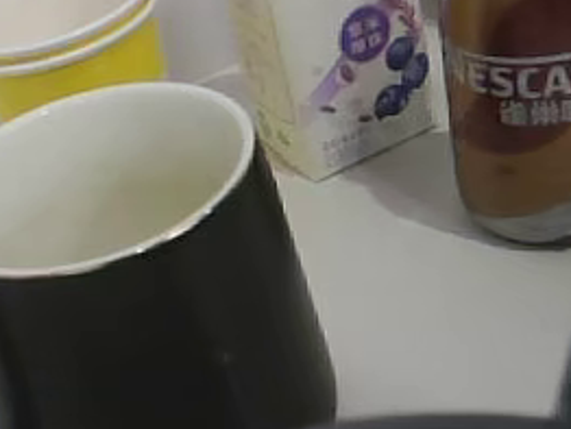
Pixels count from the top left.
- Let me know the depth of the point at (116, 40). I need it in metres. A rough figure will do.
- Depth: 0.34 m.
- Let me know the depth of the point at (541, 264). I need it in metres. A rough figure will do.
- Depth: 0.33 m.
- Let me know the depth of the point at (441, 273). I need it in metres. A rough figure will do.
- Depth: 0.33 m.
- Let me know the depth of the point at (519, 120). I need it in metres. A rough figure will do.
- Depth: 0.31 m.
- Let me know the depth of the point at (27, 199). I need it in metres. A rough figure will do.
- Depth: 0.27 m.
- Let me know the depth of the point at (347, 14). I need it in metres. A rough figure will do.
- Depth: 0.37 m.
